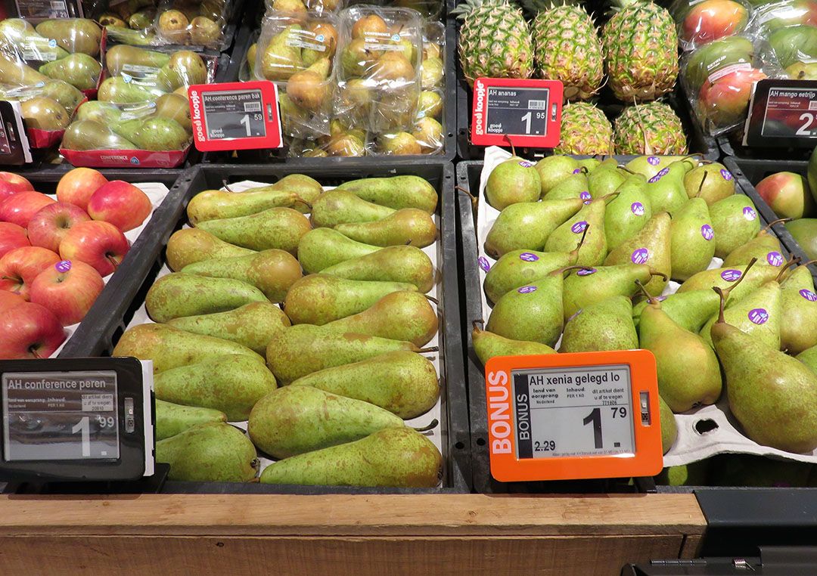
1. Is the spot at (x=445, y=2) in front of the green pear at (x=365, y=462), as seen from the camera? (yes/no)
no
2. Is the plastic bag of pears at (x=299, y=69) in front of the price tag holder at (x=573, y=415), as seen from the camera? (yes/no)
no
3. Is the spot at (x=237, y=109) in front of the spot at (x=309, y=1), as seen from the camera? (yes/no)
yes
